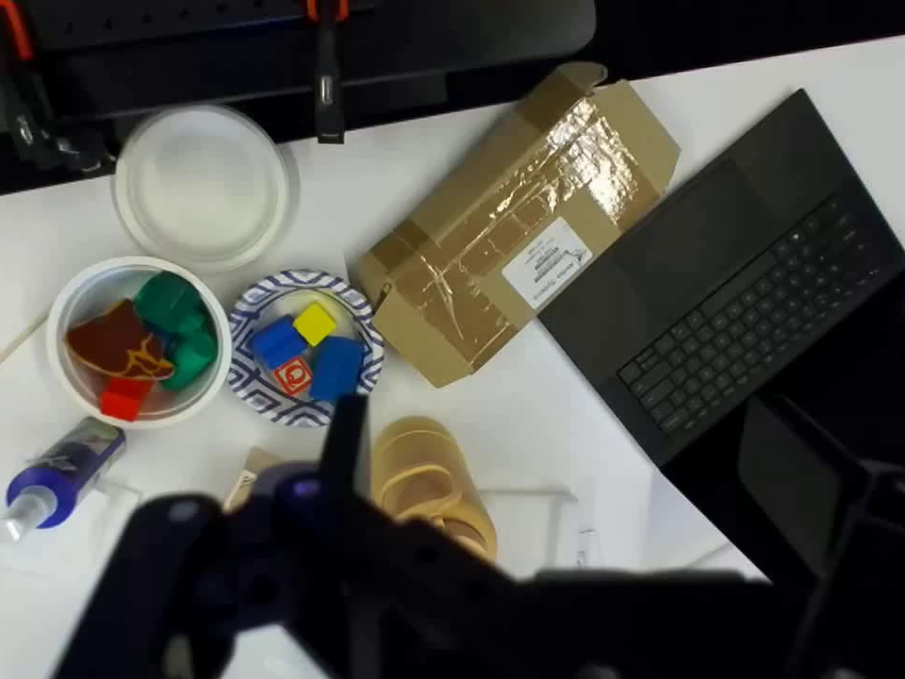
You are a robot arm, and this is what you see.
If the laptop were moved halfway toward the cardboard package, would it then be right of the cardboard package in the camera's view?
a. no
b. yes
b

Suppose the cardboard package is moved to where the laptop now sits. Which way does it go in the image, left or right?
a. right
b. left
a

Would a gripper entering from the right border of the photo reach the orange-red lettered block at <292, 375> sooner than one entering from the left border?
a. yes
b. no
b

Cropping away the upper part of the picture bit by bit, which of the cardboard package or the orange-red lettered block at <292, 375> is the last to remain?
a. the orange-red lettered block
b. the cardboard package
a

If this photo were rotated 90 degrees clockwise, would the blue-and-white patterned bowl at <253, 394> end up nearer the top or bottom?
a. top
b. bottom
a

